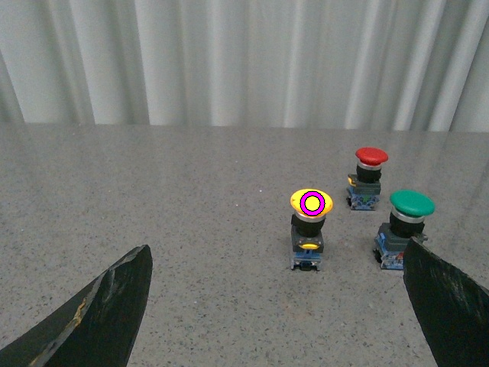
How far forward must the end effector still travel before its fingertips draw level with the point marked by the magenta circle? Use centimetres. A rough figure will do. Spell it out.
Fifteen centimetres
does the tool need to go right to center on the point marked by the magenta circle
Yes
